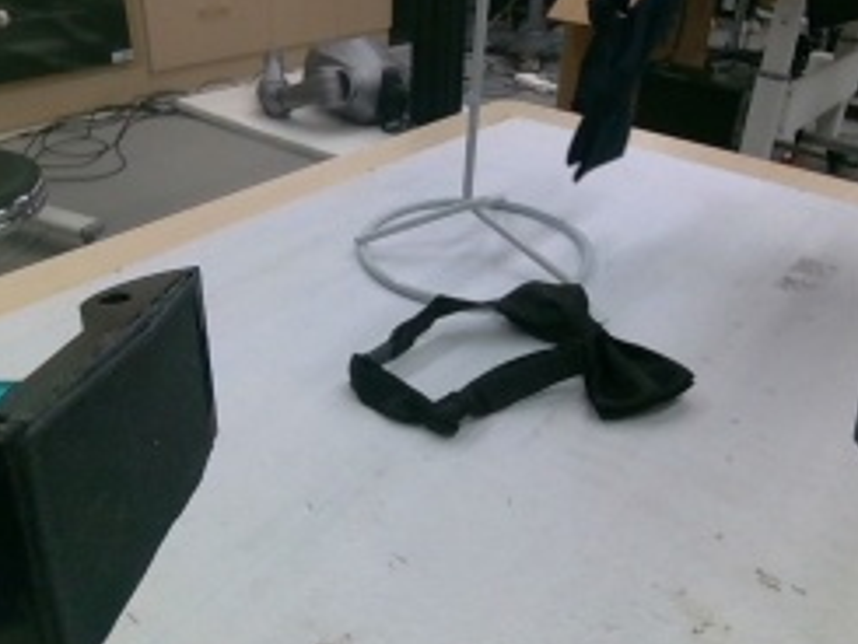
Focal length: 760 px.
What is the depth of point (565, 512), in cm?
27.2
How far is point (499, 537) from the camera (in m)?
0.261
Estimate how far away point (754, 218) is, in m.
0.519
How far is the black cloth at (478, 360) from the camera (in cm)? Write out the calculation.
Physical size ≈ 12.9 cm
Opposite edges: (351, 374), (636, 345)
Apparent size = √((636 - 351)² + (374 - 345)²) = 286 px
Distance from the camera = focal length · physical size / apparent size = 760 · 12.9 / 286 = 34.3 cm
